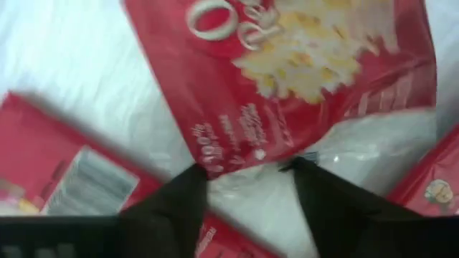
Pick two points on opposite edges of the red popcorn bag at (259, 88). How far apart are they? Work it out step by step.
True size ≈ 9.4 cm
Edge pixels: (161, 88), (434, 88)
Size in pixels = 434 − 161 = 273 px
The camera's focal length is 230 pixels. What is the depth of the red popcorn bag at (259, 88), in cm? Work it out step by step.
Depth = focal length × true size / size in pixels = 230 × 9.4 / 273 = 7.9 cm
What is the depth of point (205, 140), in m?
0.080
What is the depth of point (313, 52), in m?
0.072
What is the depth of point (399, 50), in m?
0.074
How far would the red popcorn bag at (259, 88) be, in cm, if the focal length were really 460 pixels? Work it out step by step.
Depth = focal length × true size / size in pixels = 460 × 9.4 / 273 = 15.8 cm
